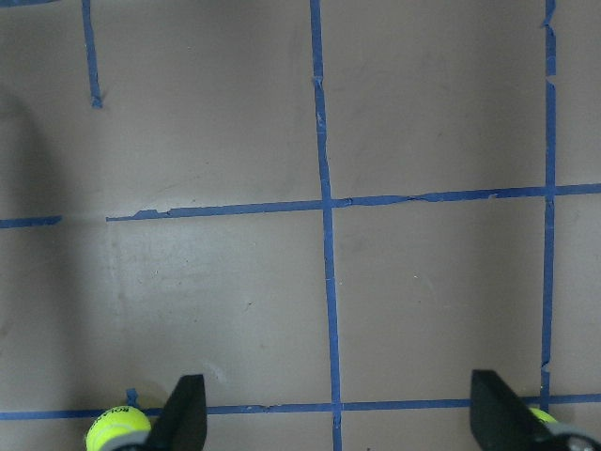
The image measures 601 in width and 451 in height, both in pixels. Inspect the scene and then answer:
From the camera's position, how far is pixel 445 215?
1.545 ft

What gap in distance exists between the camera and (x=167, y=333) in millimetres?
506

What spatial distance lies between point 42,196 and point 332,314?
35.5 centimetres

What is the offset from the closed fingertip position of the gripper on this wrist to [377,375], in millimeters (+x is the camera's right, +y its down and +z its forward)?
(71, 116, 341)

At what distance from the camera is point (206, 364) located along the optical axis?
0.509 meters

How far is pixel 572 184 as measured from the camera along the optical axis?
0.459 meters

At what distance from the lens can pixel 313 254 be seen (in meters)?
0.484

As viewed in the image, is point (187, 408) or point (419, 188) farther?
point (419, 188)

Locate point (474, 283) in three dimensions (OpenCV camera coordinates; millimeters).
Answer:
(186, 67, 480)

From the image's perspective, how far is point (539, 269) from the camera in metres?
0.474

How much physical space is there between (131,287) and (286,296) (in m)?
0.179

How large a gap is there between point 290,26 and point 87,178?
27.8 cm

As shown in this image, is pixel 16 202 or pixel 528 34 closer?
pixel 528 34

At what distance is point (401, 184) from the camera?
1.537ft

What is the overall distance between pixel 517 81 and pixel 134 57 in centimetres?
40.4

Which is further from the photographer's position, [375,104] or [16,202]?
[16,202]

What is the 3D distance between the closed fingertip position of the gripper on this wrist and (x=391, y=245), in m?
0.331

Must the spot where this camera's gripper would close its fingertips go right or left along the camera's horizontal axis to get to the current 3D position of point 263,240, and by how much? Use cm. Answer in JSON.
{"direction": "left", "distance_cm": 5.9}

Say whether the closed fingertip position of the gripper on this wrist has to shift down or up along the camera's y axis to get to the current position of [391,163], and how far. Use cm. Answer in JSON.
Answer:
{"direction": "up", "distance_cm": 12.4}

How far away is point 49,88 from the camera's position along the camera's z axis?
47.3 centimetres

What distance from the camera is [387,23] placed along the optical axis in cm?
44.6

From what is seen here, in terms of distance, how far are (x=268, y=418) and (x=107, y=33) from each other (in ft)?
1.537

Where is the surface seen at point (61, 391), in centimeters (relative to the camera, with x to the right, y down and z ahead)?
(-29.6, 20.4, 52.4)

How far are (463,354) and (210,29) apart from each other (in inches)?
17.75

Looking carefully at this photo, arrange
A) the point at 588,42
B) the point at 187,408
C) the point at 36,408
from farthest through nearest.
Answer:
the point at 36,408 > the point at 588,42 > the point at 187,408

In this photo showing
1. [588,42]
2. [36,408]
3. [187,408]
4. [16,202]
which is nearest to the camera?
[187,408]

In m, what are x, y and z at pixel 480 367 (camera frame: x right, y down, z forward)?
(0.198, 0.165, 0.493)
